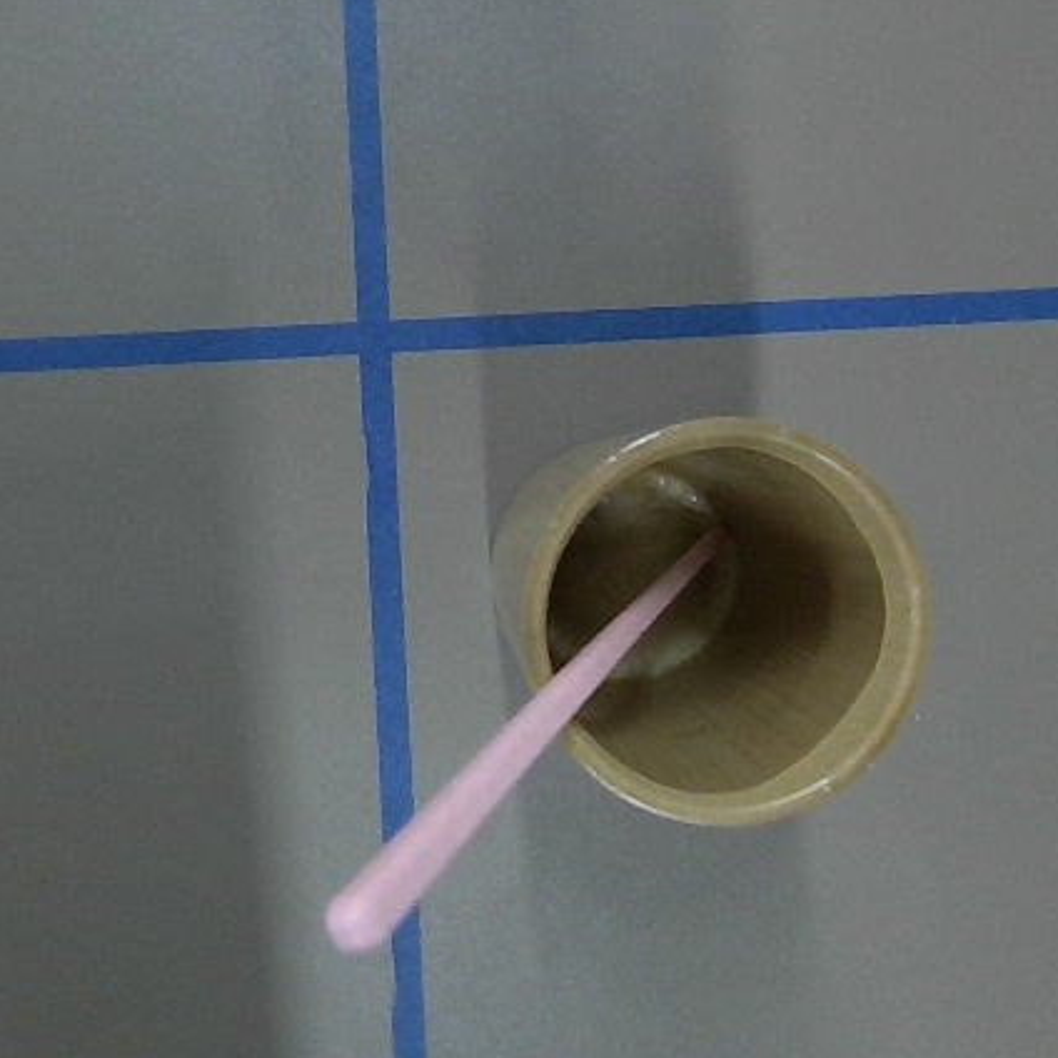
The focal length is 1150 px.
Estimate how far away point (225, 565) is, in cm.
34.8
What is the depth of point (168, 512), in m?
0.348
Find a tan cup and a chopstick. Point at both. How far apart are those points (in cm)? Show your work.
Tan cup: pixel (882, 590), depth ~ 23.5 cm
Chopstick: pixel (502, 777), depth ~ 18.7 cm
Offset in the image plane ~ 8.2 cm
Depth offset = 23.5 - 18.7 = 4.8 cm
Straight-line distance = sqrt(offset in the image plane**2 + depth offset**2) = sqrt(8.2**2 + 4.8**2) = 9.5 cm
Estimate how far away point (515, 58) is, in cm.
35.3
